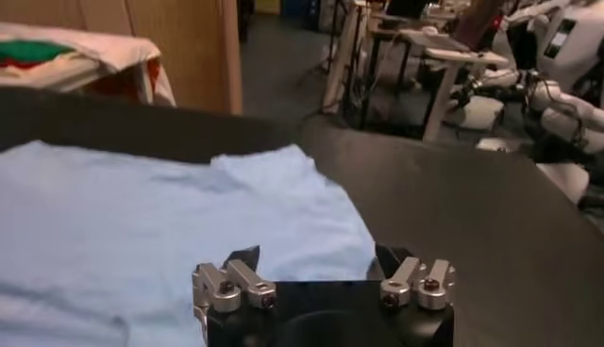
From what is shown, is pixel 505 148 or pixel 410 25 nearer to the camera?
pixel 505 148

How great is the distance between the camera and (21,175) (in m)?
0.454

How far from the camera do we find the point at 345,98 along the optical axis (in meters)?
2.354

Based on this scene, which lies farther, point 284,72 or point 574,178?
point 284,72

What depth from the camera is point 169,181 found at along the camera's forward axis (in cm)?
47.4

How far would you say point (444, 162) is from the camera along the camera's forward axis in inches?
23.00

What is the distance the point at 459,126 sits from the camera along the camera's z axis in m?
2.693

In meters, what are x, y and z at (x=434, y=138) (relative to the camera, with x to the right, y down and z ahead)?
(0.742, -0.232, 1.758)

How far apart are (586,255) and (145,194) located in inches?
24.24

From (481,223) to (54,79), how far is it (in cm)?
104.9

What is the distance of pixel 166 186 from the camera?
0.466 meters

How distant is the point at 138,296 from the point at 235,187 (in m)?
0.204

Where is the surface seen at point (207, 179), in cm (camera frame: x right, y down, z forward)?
(-15.0, 0.1, 48.3)

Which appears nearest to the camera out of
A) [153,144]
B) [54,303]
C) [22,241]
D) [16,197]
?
[54,303]

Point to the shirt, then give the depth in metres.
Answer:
(159, 217), 0.411 metres

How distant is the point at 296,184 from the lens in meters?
0.493

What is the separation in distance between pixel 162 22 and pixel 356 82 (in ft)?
4.374

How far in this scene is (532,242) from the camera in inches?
16.88
